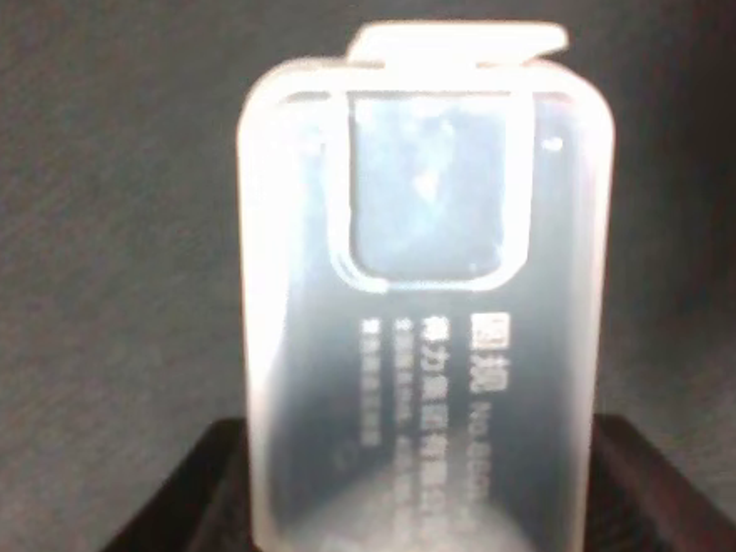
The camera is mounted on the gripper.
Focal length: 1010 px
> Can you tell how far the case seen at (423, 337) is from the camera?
0.094 m.
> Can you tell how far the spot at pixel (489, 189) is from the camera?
0.091 m.
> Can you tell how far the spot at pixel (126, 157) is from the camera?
0.267 m.
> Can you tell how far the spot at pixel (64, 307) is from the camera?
0.279 m.
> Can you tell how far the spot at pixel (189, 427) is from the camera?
0.292 m.
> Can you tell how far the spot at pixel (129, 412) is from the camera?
0.290 m.
